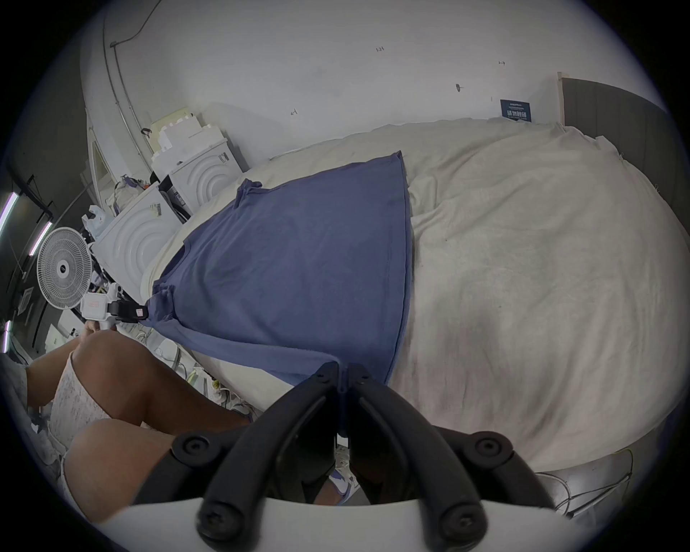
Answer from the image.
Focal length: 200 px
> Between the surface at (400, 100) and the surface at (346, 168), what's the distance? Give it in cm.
I'd say 81.1 centimeters.
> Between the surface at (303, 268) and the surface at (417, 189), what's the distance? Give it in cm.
I'd say 20.1 centimeters.
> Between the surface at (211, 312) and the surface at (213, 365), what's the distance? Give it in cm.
I'd say 7.6 centimeters.
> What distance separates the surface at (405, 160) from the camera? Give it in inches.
14.8 inches, roughly.
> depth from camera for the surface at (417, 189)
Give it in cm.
It's about 27.6 centimeters away.
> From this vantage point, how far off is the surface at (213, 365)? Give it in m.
0.203 meters or so.
